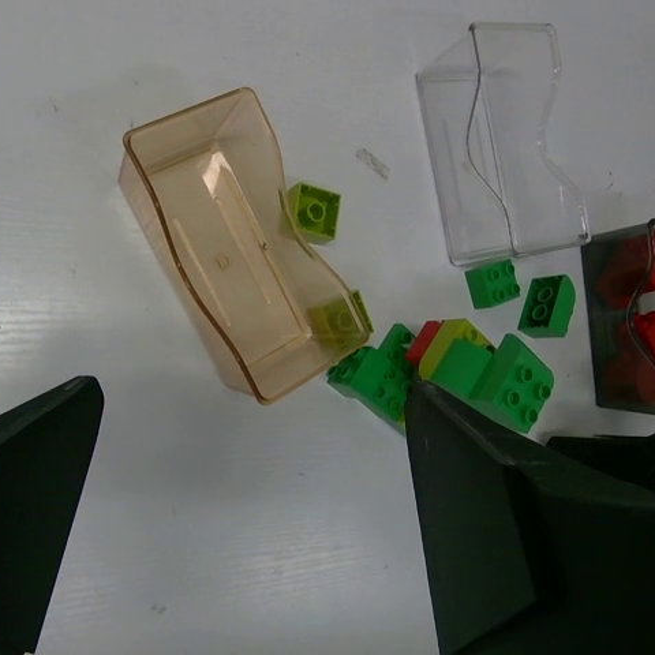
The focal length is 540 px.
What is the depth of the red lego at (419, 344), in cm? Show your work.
Physical size ≈ 3.3 cm
Edges: (410, 362), (434, 320)
Apparent size = √((434 - 410)² + (362 - 320)²) = 48 px
Depth = focal length · physical size / apparent size = 540 · 3.3 / 48 = 37.1 cm
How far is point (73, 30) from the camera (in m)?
0.321
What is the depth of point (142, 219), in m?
0.328
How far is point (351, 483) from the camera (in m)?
0.381
